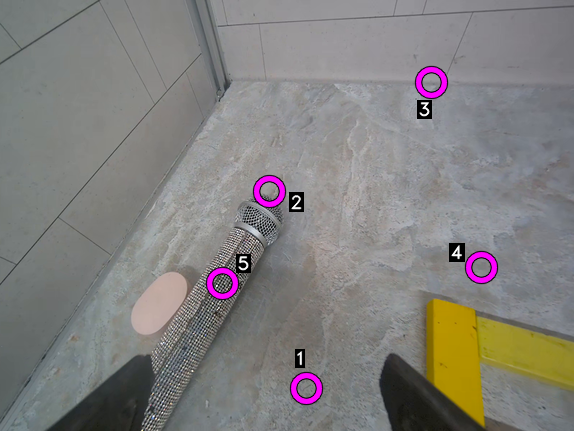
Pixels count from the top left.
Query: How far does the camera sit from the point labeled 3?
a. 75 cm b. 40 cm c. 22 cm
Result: b. 40 cm
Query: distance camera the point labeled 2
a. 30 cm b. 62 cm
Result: a. 30 cm
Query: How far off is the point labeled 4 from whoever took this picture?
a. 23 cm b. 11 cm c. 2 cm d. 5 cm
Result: a. 23 cm
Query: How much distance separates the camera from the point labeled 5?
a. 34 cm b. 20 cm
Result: b. 20 cm
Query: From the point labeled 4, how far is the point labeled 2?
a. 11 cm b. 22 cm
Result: b. 22 cm
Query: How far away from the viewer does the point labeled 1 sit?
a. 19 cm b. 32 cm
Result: a. 19 cm
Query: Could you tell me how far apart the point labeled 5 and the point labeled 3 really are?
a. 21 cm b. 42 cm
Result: b. 42 cm
